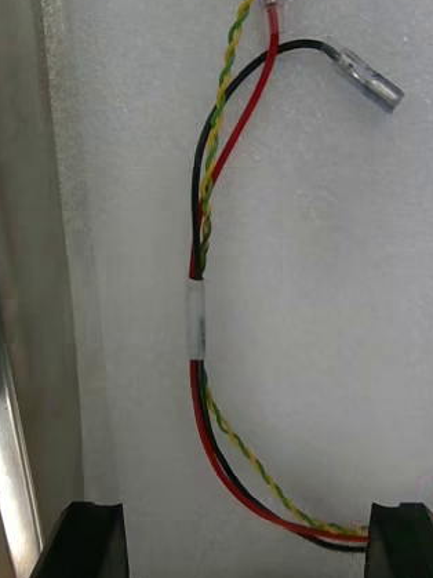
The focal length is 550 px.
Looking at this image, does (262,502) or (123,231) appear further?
(262,502)

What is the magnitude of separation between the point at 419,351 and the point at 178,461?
79 mm

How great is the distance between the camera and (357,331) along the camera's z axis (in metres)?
0.146

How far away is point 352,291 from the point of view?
0.143 m

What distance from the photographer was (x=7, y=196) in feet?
0.434

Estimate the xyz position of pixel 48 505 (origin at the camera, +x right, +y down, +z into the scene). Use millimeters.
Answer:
(-46, 59, 156)

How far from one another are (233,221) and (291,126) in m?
0.028

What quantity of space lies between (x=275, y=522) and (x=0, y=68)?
5.66 inches

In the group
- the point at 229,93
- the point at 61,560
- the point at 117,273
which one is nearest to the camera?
the point at 61,560

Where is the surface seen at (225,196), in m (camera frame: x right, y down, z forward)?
(0.002, -0.024, 0.140)

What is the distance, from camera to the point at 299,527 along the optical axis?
16.5 cm

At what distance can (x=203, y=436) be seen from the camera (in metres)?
0.161

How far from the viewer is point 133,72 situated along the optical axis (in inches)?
5.26

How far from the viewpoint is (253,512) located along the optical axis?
17.0 cm

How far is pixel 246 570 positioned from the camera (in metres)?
0.178

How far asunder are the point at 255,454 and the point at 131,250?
0.070 m

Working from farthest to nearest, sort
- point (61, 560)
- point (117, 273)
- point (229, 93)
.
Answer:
point (117, 273) → point (229, 93) → point (61, 560)

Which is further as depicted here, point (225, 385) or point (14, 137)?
point (225, 385)

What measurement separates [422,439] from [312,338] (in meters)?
0.043

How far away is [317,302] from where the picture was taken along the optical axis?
0.145 m

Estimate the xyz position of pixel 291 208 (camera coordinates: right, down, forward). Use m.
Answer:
(0.019, -0.021, 0.138)

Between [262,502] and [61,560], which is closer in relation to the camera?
[61,560]

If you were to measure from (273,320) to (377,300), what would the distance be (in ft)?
0.092
